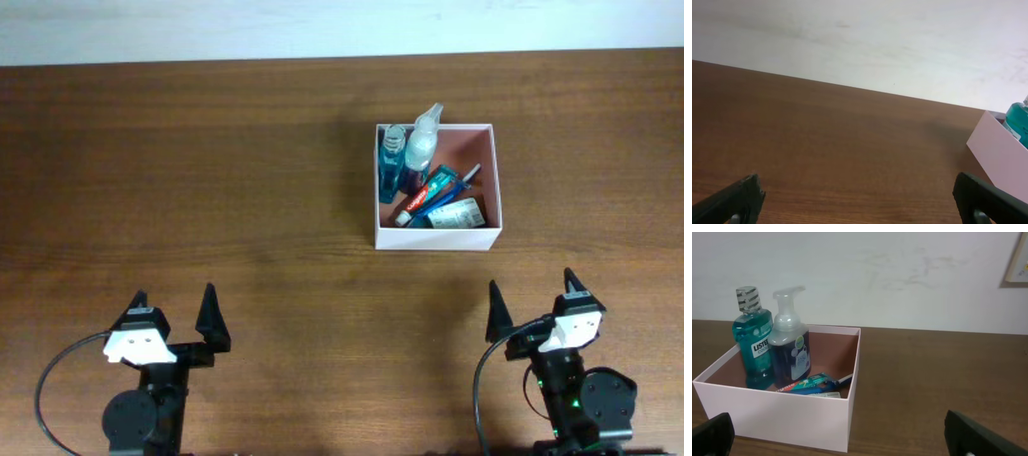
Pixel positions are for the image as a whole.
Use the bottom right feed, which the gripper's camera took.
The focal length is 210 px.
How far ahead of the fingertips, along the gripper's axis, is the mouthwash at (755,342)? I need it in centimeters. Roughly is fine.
About 23 centimeters.
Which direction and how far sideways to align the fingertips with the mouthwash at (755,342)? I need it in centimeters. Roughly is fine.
12 centimeters to the left.
